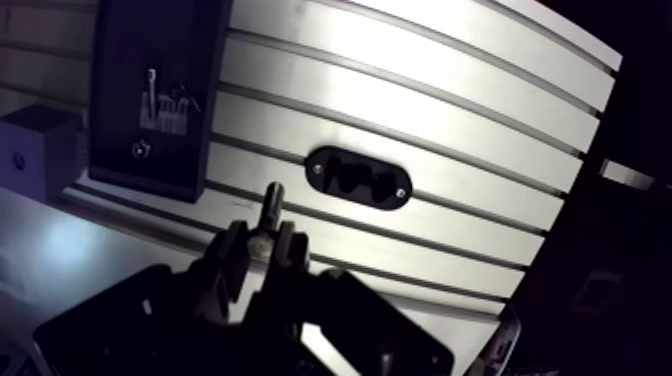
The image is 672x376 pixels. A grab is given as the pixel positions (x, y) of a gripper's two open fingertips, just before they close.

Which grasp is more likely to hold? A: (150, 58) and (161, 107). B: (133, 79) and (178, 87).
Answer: B

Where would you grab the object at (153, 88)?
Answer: [[140, 92], [168, 95]]

